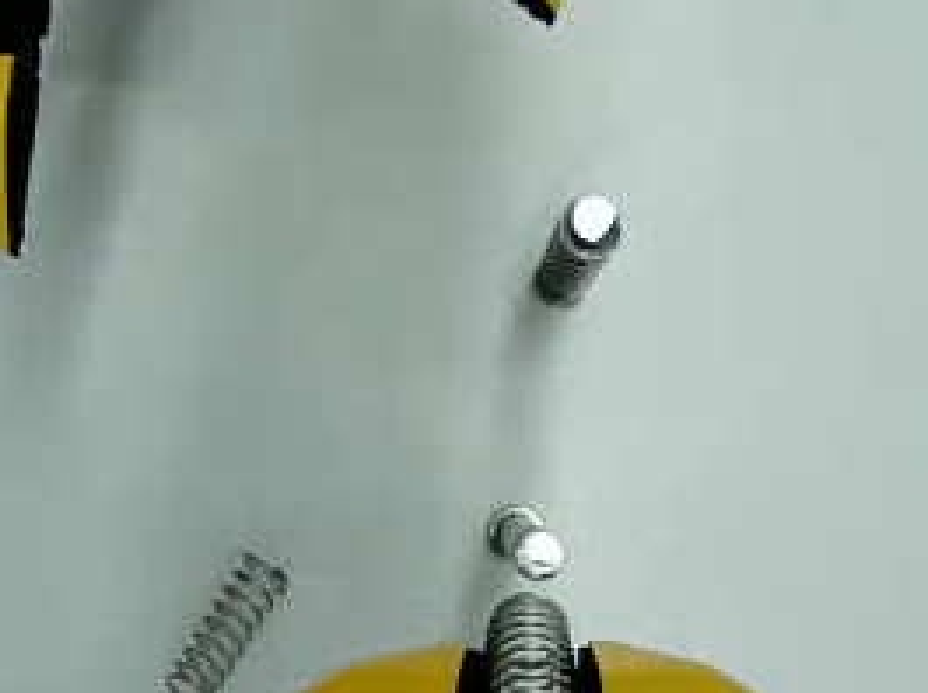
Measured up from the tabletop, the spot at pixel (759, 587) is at 0.0cm.
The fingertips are 9.1cm off the tabletop.
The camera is 22.6cm above the tabletop.
